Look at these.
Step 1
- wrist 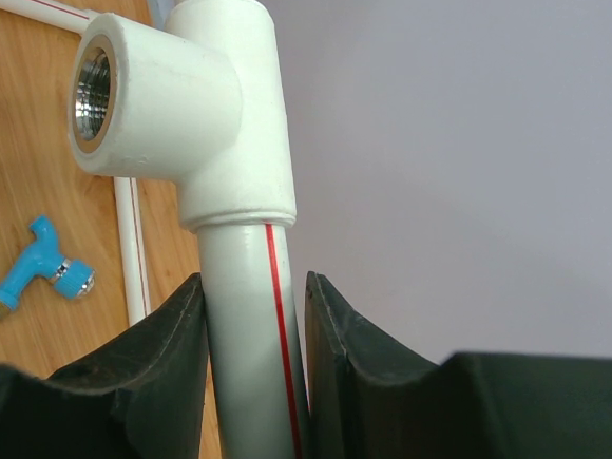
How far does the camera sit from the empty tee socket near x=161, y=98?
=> That's 9.5 centimetres.
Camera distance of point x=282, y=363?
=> About 11.2 centimetres from the camera.
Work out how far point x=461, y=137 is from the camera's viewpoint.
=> Roughly 46.7 centimetres from the viewpoint.
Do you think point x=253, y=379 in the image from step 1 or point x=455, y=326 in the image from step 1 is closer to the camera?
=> Going with point x=253, y=379 in the image from step 1.
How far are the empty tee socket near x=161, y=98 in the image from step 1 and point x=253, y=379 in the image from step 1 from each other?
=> Straight line: 6.9 centimetres.
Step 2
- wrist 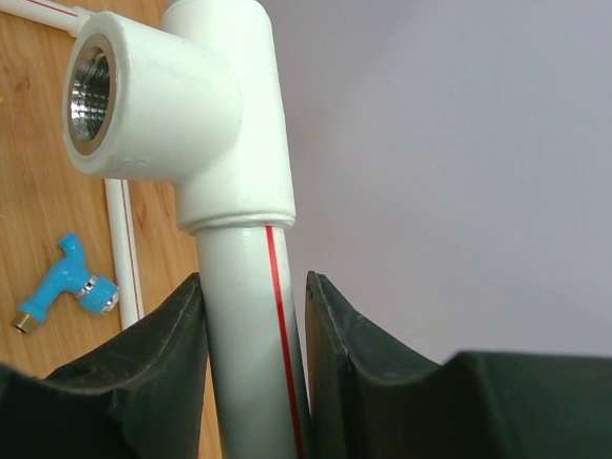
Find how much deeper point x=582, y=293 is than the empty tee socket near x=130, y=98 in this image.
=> My estimate is 36.4 centimetres.
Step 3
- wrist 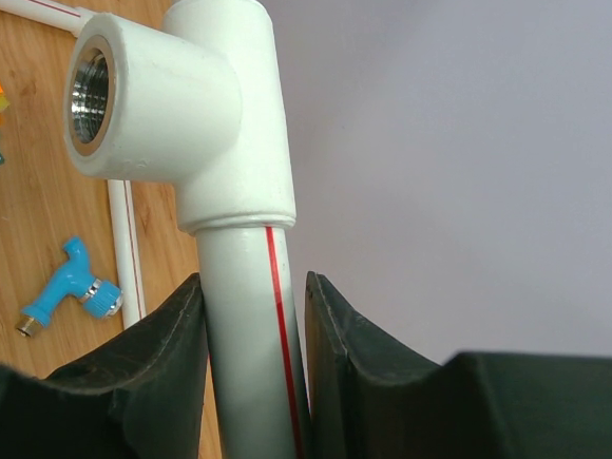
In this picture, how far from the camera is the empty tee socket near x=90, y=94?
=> Somewhere near 10.5 centimetres.
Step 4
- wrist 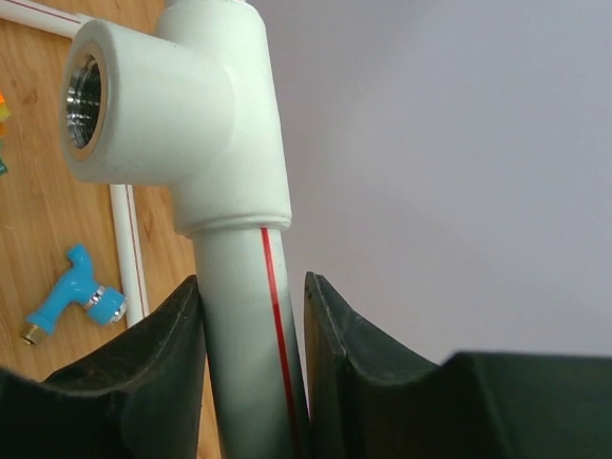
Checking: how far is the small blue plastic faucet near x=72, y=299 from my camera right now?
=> That's 43.3 centimetres.
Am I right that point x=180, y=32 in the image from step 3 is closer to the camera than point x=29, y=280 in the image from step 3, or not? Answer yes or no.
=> Yes
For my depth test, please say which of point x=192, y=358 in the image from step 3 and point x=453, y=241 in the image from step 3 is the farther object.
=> Point x=453, y=241 in the image from step 3, by depth.
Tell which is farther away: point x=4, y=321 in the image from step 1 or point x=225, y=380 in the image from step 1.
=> Point x=4, y=321 in the image from step 1 sits farther back.
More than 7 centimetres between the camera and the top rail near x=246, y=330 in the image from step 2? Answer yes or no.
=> Yes
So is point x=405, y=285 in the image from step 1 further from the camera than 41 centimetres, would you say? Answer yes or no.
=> Yes
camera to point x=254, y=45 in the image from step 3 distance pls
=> Approximately 12.1 centimetres.
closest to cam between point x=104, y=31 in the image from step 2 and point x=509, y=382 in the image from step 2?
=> The nearer one is point x=509, y=382 in the image from step 2.
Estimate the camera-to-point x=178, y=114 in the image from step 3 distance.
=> Depth: 9.9 centimetres.
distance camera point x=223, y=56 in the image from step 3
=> The camera is 11.5 centimetres from point x=223, y=56 in the image from step 3.
